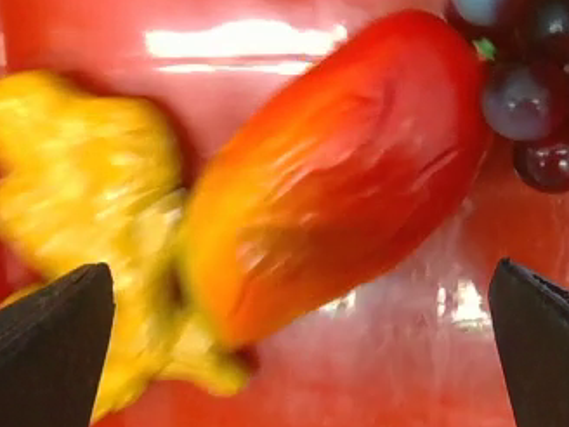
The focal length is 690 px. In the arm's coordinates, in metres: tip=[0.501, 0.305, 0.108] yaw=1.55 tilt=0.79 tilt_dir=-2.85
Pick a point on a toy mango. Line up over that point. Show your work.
Toy mango: at (335, 177)
Spot straight below the gripper: (334, 251)
Error right in the image ≈ 0.002 m
Error up in the image ≈ 0.019 m
Image right, in the arm's axes = (cos(yaw), sin(yaw)) = (cos(1.55), sin(1.55)) = (0.021, 1.000)
Image up, in the arm's axes = (-sin(yaw), cos(yaw)) = (-1.000, 0.021)
Move = error right * image right + error up * image up = 0.002 * (0.021, 1.000) + 0.019 * (-1.000, 0.021) = (-0.019, 0.002) m
Goal = tip + move = (0.501, 0.305) + (-0.019, 0.002) = (0.482, 0.307) m
Length of the move = sqrt((-0.019)^2 + 0.002^2) = 0.019 m
Lined up before the move (within 0.02 m)? 0.019 < 0.02, so yes
